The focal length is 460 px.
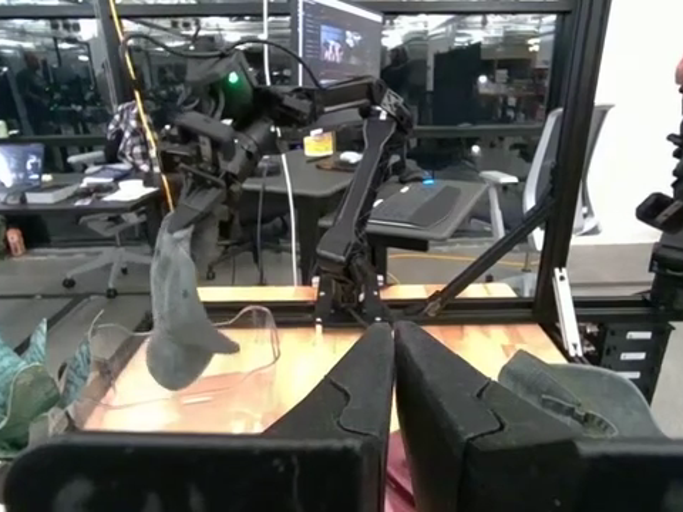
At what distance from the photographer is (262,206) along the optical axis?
4.265 feet

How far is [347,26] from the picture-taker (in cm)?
135.5

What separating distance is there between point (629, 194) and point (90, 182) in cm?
339.9

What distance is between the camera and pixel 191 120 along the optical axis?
1.641 ft

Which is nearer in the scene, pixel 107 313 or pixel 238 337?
pixel 238 337

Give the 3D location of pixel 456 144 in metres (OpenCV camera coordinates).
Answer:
(0.873, -0.851, 3.507)

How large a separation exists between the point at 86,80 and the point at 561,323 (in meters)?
3.511

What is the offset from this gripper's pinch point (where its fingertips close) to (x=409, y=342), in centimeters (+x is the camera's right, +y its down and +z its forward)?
(0.2, -0.3, -2.0)

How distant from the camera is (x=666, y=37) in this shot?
2.927m

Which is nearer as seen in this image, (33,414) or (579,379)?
(33,414)

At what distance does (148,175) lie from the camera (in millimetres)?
2282

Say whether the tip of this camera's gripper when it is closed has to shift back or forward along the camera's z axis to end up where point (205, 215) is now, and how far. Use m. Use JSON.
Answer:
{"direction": "forward", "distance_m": 0.409}

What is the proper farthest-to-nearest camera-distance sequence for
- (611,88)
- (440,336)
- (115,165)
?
(611,88)
(115,165)
(440,336)

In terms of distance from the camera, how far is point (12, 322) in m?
2.560

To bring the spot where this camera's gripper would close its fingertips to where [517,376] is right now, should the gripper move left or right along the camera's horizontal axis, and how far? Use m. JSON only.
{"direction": "right", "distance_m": 0.239}

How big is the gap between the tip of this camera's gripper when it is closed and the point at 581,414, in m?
0.597

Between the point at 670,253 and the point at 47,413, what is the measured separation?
0.950 meters

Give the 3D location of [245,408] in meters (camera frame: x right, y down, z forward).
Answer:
(-0.135, 0.215, 0.644)

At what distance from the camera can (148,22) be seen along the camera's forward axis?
2993mm

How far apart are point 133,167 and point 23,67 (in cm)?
152.9

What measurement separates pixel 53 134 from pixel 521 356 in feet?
11.964

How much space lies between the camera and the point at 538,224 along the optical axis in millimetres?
776

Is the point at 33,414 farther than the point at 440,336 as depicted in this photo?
No

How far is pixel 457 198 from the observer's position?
141.7 cm

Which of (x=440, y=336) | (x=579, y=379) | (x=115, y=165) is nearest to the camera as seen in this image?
(x=579, y=379)

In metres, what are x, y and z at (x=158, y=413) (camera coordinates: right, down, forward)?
(-0.254, 0.219, 0.639)

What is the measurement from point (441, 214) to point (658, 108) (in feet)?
8.977
